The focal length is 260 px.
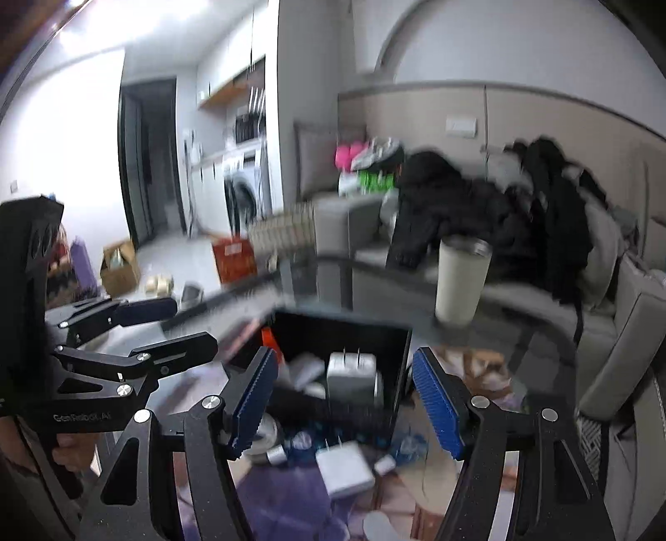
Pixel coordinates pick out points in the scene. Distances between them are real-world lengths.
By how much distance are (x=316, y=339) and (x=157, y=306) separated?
20.3cm

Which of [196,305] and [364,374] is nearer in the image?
[364,374]

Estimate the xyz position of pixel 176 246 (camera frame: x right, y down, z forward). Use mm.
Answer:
(-1899, -469, 2395)

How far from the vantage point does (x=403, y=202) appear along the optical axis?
102.4 cm

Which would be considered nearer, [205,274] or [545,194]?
[545,194]

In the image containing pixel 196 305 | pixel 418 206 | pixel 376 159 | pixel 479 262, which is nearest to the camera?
pixel 479 262

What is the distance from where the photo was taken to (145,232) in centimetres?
248.1

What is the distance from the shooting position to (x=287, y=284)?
1.880ft

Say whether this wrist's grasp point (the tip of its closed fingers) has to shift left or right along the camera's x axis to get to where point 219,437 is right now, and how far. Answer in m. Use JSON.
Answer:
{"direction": "left", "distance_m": 0.039}

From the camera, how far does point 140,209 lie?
234.5 centimetres

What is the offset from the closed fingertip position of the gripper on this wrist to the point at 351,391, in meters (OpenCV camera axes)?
(0.006, 0.063, 0.105)

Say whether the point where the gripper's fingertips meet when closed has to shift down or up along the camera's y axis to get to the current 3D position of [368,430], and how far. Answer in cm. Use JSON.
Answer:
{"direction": "down", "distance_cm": 9.1}

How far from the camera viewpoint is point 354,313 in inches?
18.14

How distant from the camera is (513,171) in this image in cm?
77.6

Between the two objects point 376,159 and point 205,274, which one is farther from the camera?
point 205,274

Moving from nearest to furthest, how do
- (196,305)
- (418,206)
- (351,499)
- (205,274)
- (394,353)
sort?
(351,499) → (394,353) → (196,305) → (418,206) → (205,274)

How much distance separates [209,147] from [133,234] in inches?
55.02

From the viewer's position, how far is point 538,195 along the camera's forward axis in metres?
0.63

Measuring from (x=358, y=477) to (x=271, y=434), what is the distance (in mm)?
96

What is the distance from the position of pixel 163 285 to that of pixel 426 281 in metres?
1.74

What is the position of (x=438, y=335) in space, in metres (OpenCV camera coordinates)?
(0.148, 0.073, 0.380)

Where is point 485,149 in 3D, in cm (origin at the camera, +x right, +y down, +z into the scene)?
(61.7, -61.2, 87.5)

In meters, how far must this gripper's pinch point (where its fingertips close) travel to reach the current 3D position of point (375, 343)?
0.18

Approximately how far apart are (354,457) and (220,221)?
2570 millimetres

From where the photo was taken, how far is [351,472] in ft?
0.58

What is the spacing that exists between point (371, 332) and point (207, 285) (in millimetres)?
1580

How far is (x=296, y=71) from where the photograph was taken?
1.14m
